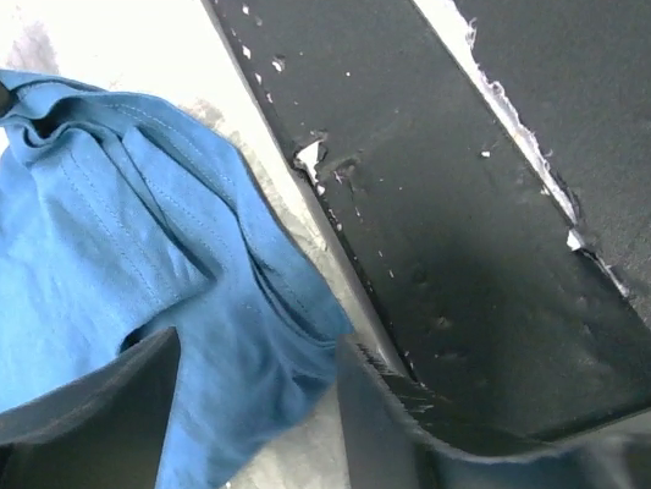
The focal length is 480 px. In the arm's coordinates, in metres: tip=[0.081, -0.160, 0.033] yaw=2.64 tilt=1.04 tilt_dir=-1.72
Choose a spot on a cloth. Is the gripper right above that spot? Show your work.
Cloth: at (125, 224)
Where the gripper would land: (285, 342)
Offset right in the image ≈ -0.064 m
Offset up in the image ≈ 0.045 m
Image right, in the arm's axes = (cos(yaw), sin(yaw)) = (cos(2.64), sin(2.64)) = (-0.877, 0.481)
Image up, in the arm's axes = (-sin(yaw), cos(yaw)) = (-0.481, -0.877)
Move = offset right × image right + offset up × image up = -0.064 × (-0.877, 0.481) + 0.045 × (-0.481, -0.877) = (0.034, -0.070) m
New position = tip + move = (0.081, -0.160) + (0.034, -0.070) = (0.115, -0.230) m
Distance to move = √(0.034² + (-0.070)²) = 0.078 m
Lined up (within 0.02 m)? 0.078 ≥ 0.02, so no
